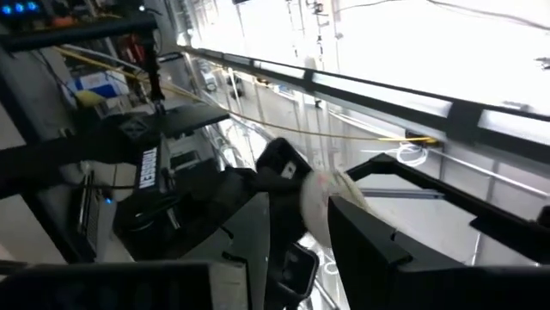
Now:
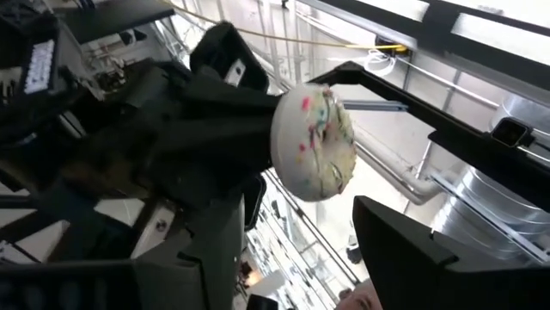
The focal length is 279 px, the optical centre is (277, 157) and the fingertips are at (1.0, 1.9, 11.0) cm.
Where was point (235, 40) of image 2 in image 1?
[288, 148]
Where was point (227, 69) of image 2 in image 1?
[282, 169]
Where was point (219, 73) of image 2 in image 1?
[276, 172]
